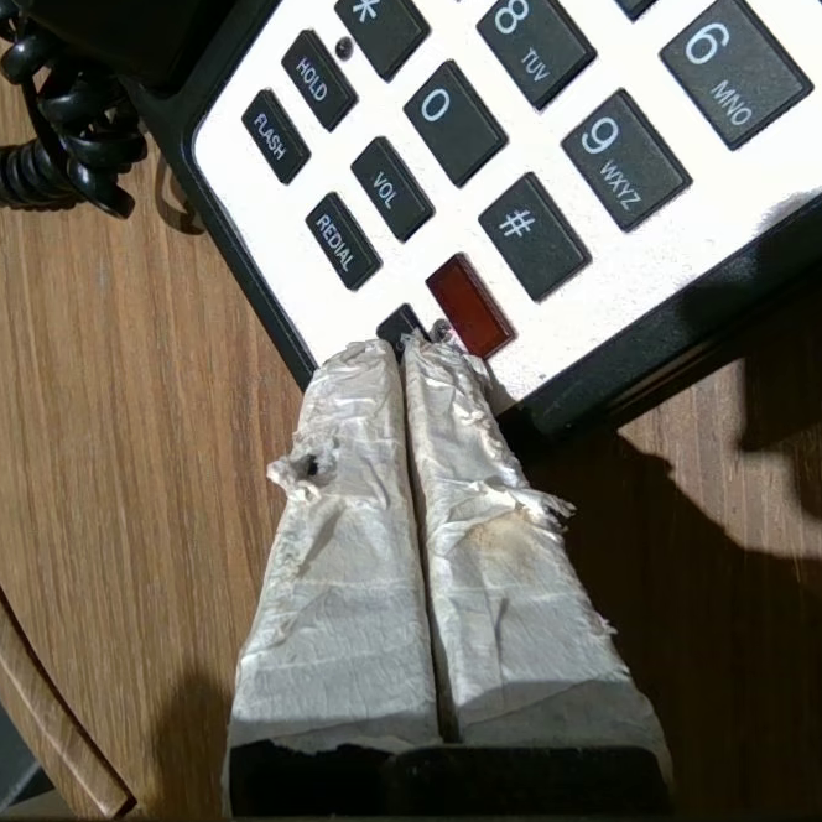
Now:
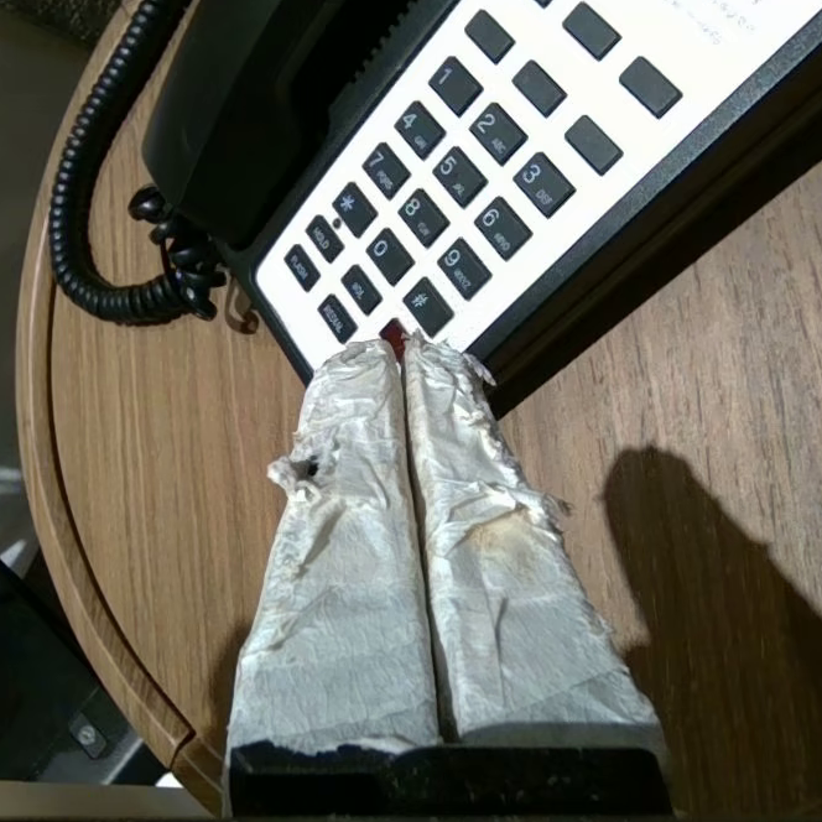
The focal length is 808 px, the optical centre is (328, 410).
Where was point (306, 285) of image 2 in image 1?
[284, 173]
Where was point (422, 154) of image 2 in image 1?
out of view
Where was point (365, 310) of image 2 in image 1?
[399, 229]
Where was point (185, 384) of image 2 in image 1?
[99, 306]
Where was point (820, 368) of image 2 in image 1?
out of view
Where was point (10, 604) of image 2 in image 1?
out of view
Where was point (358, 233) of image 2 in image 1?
[386, 71]
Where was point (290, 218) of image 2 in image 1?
[247, 43]
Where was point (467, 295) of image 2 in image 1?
[631, 226]
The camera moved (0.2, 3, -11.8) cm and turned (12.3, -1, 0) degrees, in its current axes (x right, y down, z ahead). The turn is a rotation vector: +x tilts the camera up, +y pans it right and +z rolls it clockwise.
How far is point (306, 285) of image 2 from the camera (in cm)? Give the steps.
In image 1: (284, 173)
Lens distortion: small
With the camera's turn undone = (284, 173) rotated by (-12.3, 1, 0) degrees = (300, 353)
Parallax in y = 353 − 285 = 68 px
Pixels from centre = 353 − 410 = -57 px
Depth = (focal length × move down − pixels from centre × move ahead) / parallax = (808 × 3 − (-57) × (-11.8)) / 68 = (2424 − 672.6) / 68 = 1751.4 / 68 = 25.8 cm
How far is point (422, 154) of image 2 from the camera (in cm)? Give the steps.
In image 1: out of view, so can't triangulate
Depth by eye ≈ 22.6 cm
